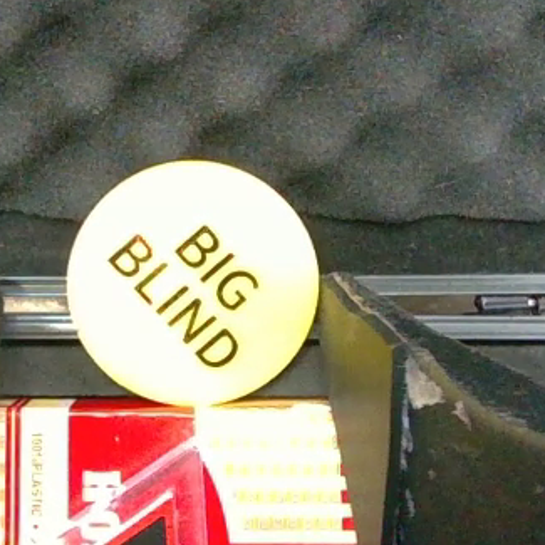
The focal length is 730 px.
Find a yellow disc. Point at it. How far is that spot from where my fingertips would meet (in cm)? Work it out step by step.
Where the fingertips would meet: at (158, 285), depth ~ 15.0 cm
Yellow disc: at (195, 270), depth ~ 14.0 cm
Forward = object depth - fingertip depth = 14.0 - 15.0 = -1.0 cm
Right of the fingertips ~ 0.7 cm
Down from the fingertips ~ -0.4 cm
Distance = sqrt(forward**2 + right**2 + down**2) = sqrt((-1.0)**2 + 0.7**2 + (-0.4)**2) = 1.3 cm
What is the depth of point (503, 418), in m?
0.074
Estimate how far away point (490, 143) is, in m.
0.151
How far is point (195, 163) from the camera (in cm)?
14.0
